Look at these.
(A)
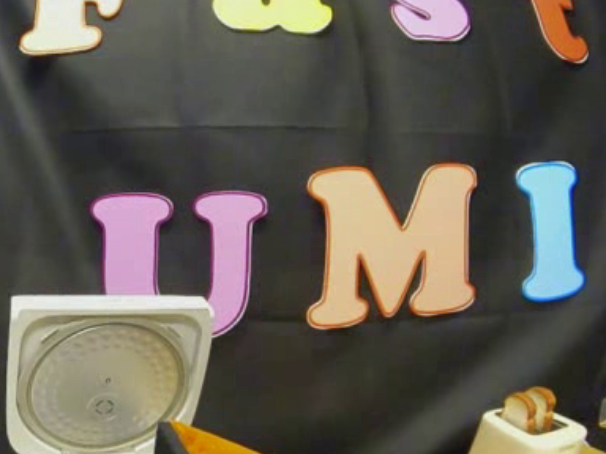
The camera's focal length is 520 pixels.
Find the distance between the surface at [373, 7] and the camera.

Depth: 38.6 inches.

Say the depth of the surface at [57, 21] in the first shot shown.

The depth is 34.2 inches.

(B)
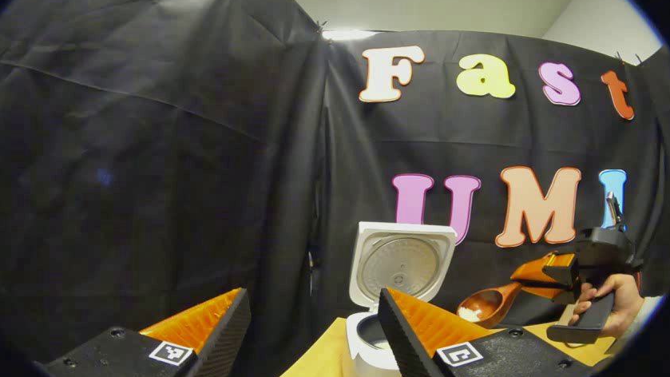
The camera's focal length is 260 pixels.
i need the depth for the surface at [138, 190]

The depth is 12.6 inches.

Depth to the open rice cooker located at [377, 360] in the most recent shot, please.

Approximately 11.5 inches.

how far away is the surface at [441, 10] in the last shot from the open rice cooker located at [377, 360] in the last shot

It comes to 66.2 inches.

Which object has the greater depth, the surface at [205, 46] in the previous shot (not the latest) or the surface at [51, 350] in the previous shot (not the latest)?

Probably the surface at [205, 46] in the previous shot (not the latest).

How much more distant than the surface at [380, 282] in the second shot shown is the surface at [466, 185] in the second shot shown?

Just about 10.6 inches.

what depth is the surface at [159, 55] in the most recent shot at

Roughly 12.1 inches.

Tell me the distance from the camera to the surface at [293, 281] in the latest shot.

Roughly 32.4 inches.

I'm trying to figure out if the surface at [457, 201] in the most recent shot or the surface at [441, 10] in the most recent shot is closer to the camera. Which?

The surface at [457, 201] in the most recent shot is in front.

